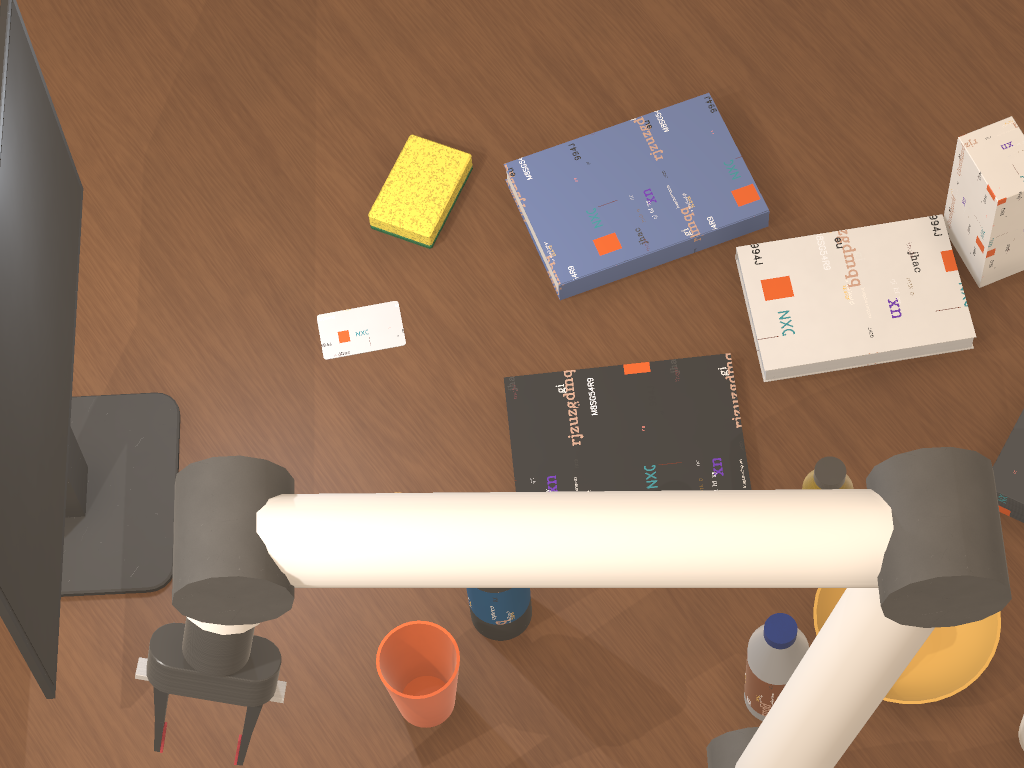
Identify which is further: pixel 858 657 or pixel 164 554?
pixel 164 554

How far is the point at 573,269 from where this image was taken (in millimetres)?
2697

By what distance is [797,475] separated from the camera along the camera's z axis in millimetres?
2608

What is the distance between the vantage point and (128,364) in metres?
2.71

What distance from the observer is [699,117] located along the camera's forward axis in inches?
109.37

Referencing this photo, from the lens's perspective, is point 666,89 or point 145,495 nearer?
point 145,495

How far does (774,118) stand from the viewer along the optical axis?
2.81 m

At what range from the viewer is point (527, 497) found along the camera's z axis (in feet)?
6.28

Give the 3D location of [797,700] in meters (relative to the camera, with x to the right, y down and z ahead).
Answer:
(0.228, 0.252, 2.094)

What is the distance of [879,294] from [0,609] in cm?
97.3

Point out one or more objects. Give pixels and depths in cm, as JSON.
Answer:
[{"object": "book", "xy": [635, 196], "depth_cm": 273.5}, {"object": "box", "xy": [988, 201], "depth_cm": 257.6}]

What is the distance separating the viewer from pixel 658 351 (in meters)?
2.68

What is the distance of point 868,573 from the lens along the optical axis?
6.050 ft

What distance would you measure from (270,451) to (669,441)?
1.320 feet

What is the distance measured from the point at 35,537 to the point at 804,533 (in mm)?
792

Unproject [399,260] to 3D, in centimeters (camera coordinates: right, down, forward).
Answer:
(-11.8, -12.9, 274.8)

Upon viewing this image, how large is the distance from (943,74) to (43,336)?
1030 millimetres

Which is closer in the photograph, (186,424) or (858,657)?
(858,657)
